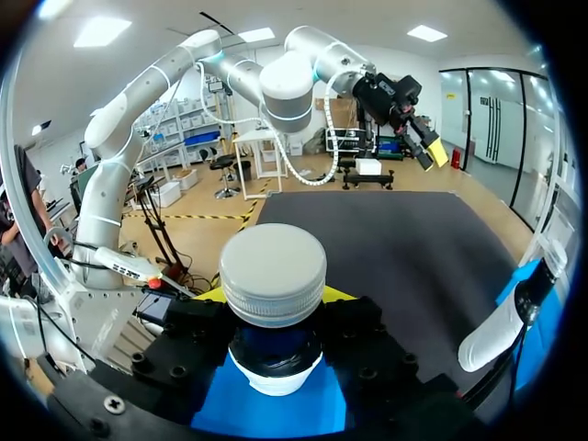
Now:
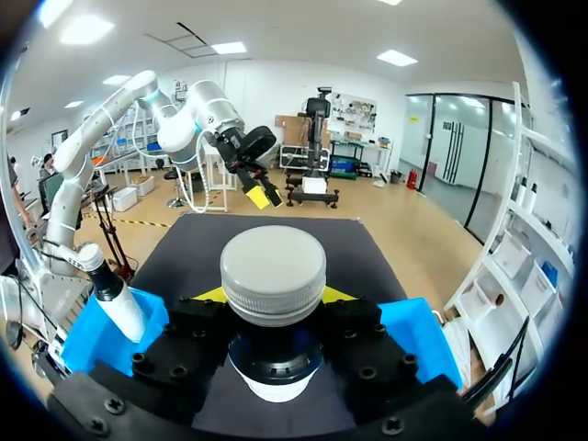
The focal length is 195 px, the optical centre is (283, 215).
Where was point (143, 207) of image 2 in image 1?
[189, 200]
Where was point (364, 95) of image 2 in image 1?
[399, 73]
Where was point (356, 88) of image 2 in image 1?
[390, 66]
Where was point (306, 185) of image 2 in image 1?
[361, 166]
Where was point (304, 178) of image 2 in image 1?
[357, 160]
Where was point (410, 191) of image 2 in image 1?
[455, 171]
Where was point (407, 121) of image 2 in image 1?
[444, 98]
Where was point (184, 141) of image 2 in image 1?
[302, 89]
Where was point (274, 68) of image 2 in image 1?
hidden
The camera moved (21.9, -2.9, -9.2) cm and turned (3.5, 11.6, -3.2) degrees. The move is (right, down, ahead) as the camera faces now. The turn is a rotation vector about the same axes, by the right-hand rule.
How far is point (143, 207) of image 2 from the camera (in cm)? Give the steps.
In image 1: (189, 200)
Lens distortion: too large to triangulate
Estimated depth ≈ 218.3 cm
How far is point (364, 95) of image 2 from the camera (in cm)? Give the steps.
In image 1: (399, 73)
Lens distortion: too large to triangulate
Estimated depth ≈ 356.0 cm
